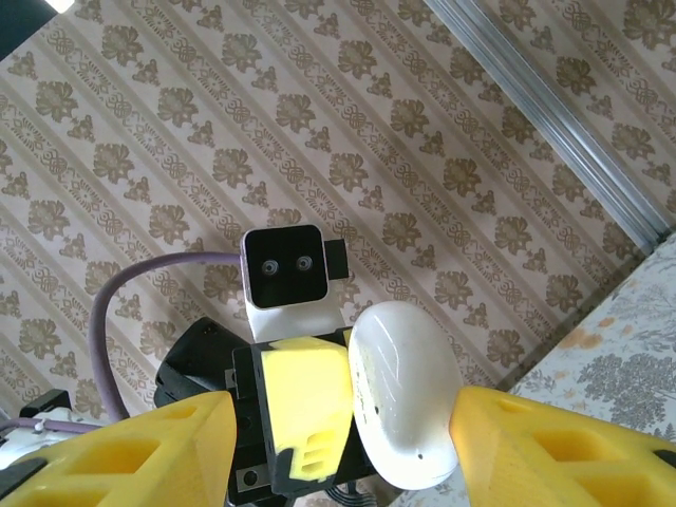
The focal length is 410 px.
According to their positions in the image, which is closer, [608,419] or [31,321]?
[608,419]

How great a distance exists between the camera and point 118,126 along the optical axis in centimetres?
68.3

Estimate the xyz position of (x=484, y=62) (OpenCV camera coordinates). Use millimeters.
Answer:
(250, -332, 713)

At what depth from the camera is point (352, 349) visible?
0.400 feet

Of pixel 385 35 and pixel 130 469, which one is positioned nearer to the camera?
pixel 130 469

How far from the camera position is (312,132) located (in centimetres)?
70.2

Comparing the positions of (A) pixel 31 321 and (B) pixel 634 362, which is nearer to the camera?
(B) pixel 634 362

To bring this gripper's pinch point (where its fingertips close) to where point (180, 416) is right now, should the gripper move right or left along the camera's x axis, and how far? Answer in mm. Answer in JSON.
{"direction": "left", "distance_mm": 32}

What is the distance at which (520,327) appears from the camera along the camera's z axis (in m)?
0.716

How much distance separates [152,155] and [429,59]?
50.1cm

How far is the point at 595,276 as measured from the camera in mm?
723

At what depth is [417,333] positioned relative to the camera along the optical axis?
108mm

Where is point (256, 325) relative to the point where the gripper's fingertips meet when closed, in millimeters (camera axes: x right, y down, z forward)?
(-46, 2, 123)

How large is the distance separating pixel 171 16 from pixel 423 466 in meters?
0.802

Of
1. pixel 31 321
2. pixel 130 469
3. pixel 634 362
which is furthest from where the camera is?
pixel 31 321

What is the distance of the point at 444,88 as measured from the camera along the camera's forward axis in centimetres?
71.5

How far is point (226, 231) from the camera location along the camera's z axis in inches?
27.28

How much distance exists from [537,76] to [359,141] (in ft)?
1.033

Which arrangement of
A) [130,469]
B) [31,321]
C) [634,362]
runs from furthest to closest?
[31,321], [634,362], [130,469]

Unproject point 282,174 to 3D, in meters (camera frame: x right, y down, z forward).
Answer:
(-0.099, -0.133, 0.699)

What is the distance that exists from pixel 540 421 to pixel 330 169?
0.656m

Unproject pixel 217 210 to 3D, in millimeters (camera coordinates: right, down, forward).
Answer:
(-208, -71, 692)

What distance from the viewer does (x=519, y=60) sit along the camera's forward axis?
68.5 cm

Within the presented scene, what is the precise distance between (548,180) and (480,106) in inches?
7.00

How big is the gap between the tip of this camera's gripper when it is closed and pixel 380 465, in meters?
0.022

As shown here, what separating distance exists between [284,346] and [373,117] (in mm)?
625

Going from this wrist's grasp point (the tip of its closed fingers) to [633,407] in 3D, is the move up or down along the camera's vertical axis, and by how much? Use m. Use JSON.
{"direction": "down", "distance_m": 0.131}
